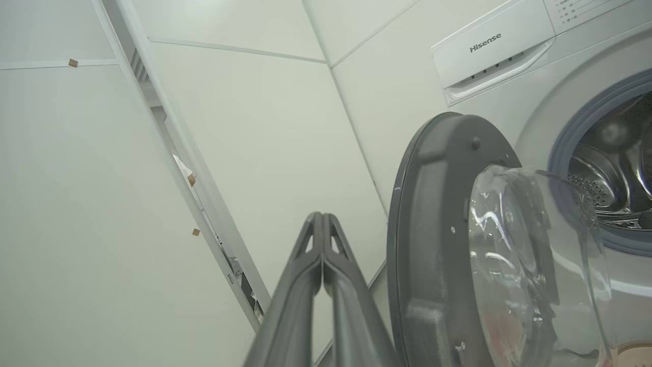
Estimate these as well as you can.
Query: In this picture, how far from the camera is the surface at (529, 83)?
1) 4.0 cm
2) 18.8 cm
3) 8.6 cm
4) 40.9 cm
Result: 4
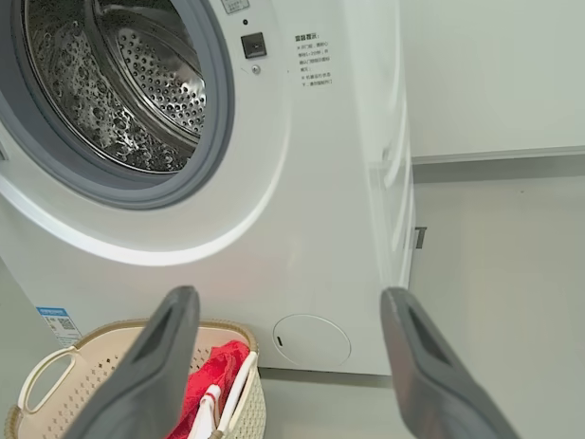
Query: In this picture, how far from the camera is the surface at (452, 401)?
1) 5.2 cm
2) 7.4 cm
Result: 2
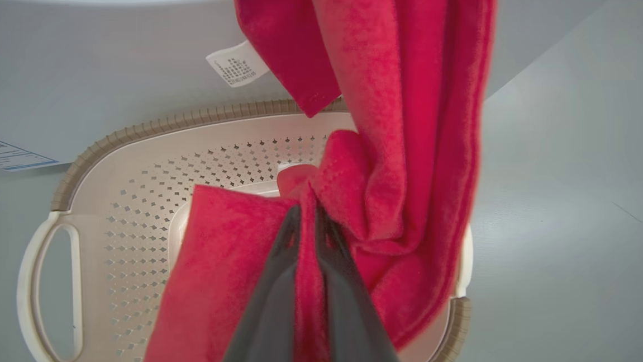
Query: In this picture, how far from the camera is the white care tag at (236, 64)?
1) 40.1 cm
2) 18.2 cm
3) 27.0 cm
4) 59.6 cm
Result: 2
